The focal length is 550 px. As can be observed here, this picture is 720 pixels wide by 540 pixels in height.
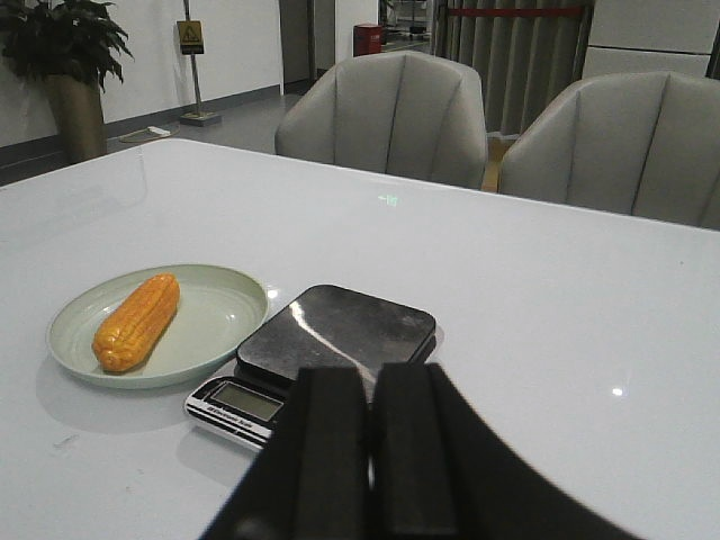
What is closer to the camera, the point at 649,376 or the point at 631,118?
the point at 649,376

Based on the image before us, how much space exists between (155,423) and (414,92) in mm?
974

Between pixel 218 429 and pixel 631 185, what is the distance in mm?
961

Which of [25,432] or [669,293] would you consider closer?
[25,432]

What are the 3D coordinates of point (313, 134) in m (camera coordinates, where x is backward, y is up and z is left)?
(-1.265, 0.279, 0.099)

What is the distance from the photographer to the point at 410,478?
0.082 m

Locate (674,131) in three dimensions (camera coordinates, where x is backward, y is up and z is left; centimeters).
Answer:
(-102.2, 23.0, -58.1)

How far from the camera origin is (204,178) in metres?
0.965

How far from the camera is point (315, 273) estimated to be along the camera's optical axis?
0.657 metres

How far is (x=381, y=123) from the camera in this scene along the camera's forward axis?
1.278 m

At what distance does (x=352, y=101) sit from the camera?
4.173 feet

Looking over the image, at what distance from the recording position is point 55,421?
17.34 inches

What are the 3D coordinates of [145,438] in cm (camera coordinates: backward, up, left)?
(-42.4, -13.8, 16.0)

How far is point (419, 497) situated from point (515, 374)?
44.2cm

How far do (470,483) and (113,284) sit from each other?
57.3cm

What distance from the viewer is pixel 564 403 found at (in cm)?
46.1

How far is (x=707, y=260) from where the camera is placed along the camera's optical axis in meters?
0.697

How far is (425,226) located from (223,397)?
43.7cm

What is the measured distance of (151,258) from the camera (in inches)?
27.24

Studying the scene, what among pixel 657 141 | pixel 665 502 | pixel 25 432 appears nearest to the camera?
pixel 665 502

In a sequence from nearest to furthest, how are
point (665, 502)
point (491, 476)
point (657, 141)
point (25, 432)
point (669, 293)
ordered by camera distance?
point (491, 476) → point (665, 502) → point (25, 432) → point (669, 293) → point (657, 141)

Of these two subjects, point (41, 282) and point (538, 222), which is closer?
point (41, 282)
